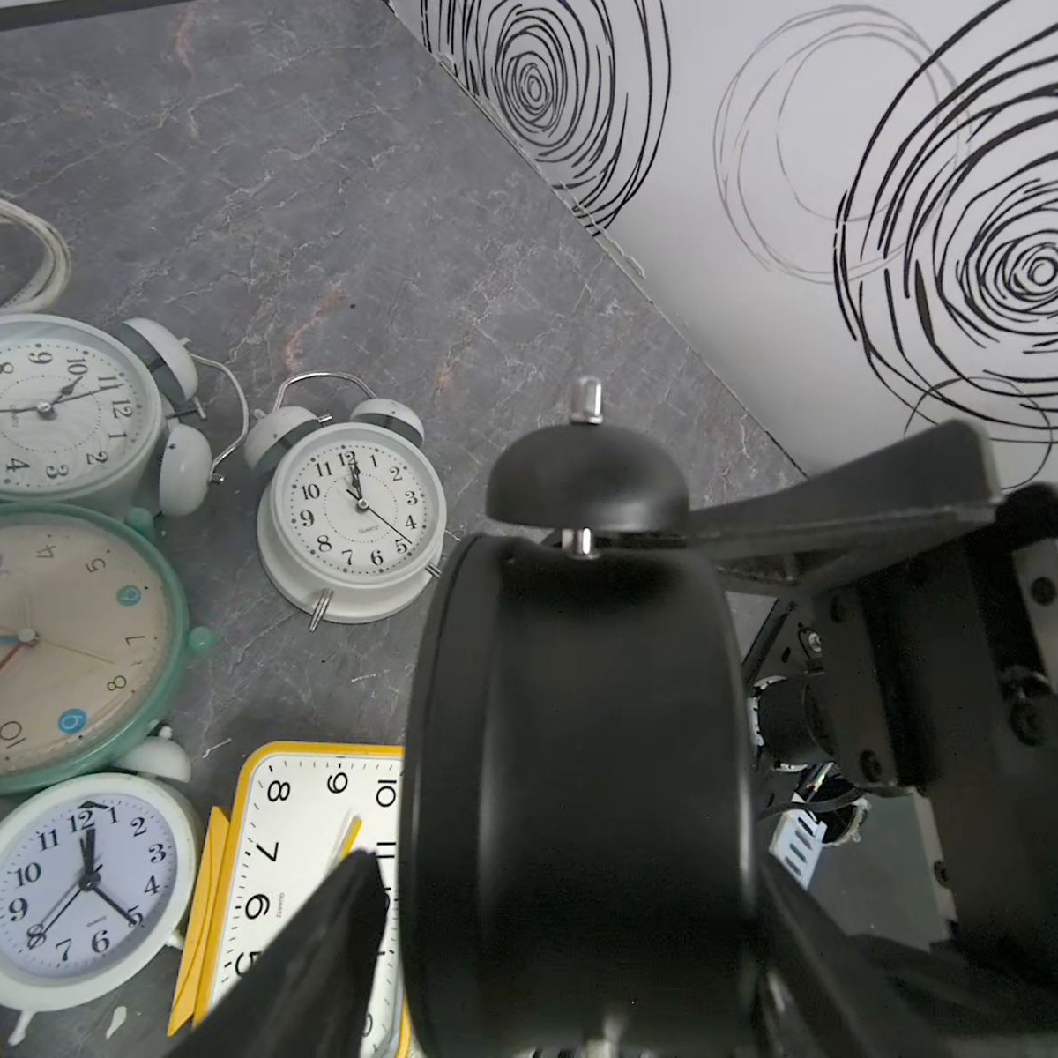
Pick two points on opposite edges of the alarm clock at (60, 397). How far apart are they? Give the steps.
Actual size ≈ 9.8 cm
Edges: (57, 501), (63, 317)
Size in pixels = sqrt((63 - 57)^2 + (501 - 317)^2) = 184 px
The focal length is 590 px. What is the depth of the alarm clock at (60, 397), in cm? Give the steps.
Distance from the camera = focal length * actual size / size in pixels = 590 * 9.8 / 184 = 31.4 cm
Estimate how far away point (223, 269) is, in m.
0.43
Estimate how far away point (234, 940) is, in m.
0.28
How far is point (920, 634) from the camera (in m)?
0.15
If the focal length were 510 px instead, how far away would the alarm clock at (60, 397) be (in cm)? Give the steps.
Distance from the camera = focal length * actual size / size in pixels = 510 * 9.8 / 184 = 27.2 cm
